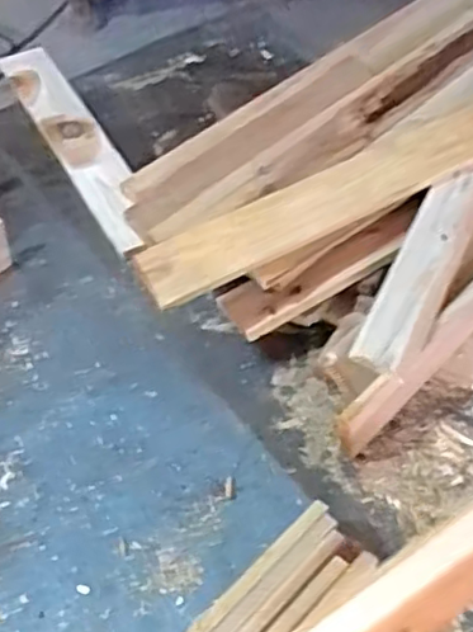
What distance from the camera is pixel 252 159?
83.6cm

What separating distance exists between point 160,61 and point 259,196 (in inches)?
18.82

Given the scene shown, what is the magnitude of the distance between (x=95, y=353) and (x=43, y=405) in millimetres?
80

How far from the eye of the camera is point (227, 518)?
0.711 m

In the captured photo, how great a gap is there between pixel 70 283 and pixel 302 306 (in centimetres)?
29.7

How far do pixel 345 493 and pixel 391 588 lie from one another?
24.3 cm

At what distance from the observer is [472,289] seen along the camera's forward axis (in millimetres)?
776

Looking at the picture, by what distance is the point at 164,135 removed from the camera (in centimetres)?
108.2

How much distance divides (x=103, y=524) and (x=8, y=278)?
0.355 m

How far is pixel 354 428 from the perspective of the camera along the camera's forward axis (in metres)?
0.692

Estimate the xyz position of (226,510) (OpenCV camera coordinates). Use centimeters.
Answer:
(-1.0, 18.7, 71.5)

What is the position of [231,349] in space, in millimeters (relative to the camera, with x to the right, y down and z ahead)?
(-5, 39, 839)

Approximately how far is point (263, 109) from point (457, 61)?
0.244 m

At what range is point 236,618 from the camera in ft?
1.910

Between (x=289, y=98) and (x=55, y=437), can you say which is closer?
(x=55, y=437)

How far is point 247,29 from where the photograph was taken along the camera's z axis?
1205mm

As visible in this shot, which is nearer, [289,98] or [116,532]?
[116,532]

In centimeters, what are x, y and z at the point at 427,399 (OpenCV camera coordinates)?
(20.1, 8.7, 78.3)

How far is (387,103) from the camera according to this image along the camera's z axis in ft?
2.960

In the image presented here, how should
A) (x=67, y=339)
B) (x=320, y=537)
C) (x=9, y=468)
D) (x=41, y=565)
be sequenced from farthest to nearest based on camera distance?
(x=67, y=339), (x=9, y=468), (x=41, y=565), (x=320, y=537)

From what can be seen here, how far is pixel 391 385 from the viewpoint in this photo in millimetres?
702

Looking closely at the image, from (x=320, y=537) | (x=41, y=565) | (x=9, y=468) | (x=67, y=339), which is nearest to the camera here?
(x=320, y=537)

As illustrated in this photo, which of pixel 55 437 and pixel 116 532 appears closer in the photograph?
pixel 116 532
